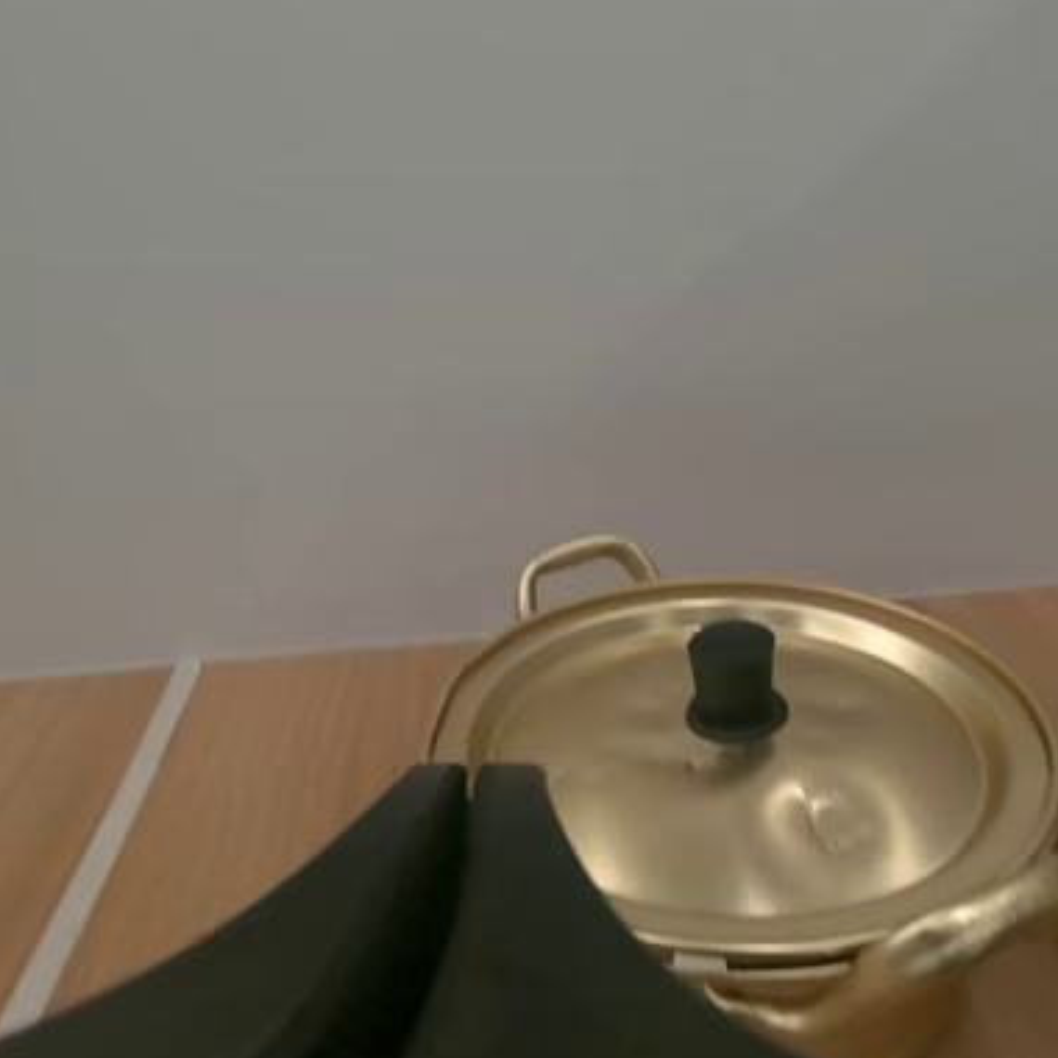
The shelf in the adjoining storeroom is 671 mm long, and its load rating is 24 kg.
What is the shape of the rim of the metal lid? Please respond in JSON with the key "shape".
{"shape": "round"}
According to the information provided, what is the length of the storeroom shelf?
671 mm
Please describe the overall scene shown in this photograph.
A gold-coloured metal pot, covered by a matching lid with a black knob, rests on a wood-toned surface marked by a pale strip on the left. A plain grey surface fills the background. The dark fingers of a gripper extend into view from the bottom edge.
Along whichever side is longest, how long is the black knob at column 730, row 677? I need it in inches. Just the number.
1.3
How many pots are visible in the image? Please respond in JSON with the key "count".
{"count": 1}
